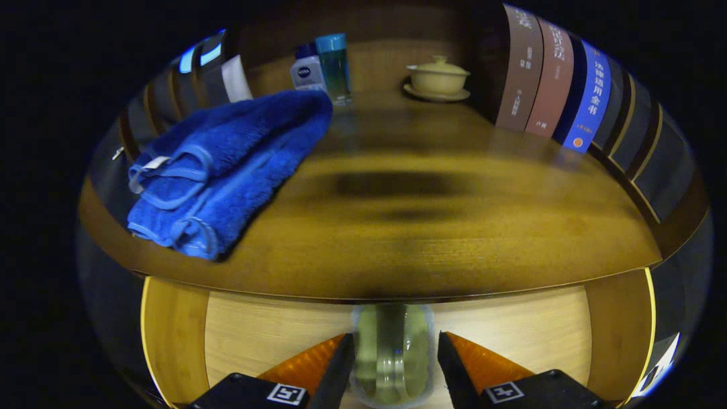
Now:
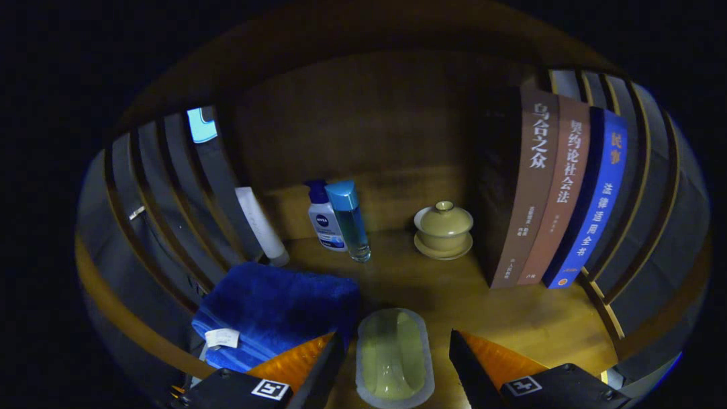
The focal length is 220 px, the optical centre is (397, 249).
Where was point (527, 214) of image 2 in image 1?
[526, 51]
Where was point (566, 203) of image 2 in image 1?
[563, 60]
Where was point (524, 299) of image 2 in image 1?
[537, 146]
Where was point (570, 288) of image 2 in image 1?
[586, 155]
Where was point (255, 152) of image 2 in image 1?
[252, 41]
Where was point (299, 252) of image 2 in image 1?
hidden
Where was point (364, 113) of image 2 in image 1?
out of view
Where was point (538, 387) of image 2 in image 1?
on the gripper
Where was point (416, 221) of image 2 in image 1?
[408, 68]
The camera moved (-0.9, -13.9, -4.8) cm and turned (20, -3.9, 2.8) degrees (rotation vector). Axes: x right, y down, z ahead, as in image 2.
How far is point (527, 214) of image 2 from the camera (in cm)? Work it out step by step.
In image 1: (526, 51)
Lens distortion: too large to triangulate
Estimated depth ≈ 18.3 cm
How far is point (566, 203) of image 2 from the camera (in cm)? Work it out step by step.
In image 1: (563, 60)
Lens distortion: too large to triangulate
Estimated depth ≈ 16.6 cm
